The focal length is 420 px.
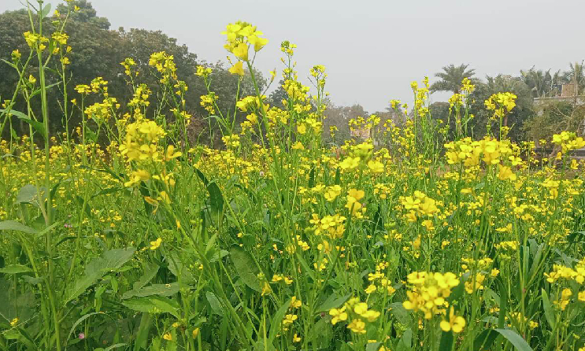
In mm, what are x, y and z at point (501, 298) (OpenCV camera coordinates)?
(563, 331, 1132)

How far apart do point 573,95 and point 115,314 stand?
2702cm

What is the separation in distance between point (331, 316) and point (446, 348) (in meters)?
0.48

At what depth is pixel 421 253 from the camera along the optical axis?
80.2 inches

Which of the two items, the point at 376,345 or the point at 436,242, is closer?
the point at 376,345

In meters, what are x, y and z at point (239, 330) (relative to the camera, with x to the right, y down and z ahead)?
(-0.15, 0.44, 1.19)

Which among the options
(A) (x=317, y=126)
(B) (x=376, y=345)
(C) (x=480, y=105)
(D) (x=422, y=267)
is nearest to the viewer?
(B) (x=376, y=345)

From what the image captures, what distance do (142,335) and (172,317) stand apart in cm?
19

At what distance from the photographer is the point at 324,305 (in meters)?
1.26

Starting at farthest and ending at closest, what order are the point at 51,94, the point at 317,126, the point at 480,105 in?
the point at 480,105
the point at 51,94
the point at 317,126

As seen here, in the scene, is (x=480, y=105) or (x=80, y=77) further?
(x=480, y=105)

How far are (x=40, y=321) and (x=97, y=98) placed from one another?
54.3 feet

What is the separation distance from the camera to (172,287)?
54.5 inches

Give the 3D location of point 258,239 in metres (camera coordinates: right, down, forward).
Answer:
(-0.16, 0.31, 2.03)

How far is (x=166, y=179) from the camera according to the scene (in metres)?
1.05

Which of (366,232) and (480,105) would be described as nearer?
(366,232)

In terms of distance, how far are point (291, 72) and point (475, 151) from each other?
1.46 meters

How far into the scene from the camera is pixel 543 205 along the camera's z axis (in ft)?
9.06

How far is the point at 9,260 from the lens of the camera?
6.29 ft

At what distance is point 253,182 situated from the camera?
270 cm

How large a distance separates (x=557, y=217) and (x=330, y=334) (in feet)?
6.59

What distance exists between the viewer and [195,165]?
1.90 metres

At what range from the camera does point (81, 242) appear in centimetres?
216
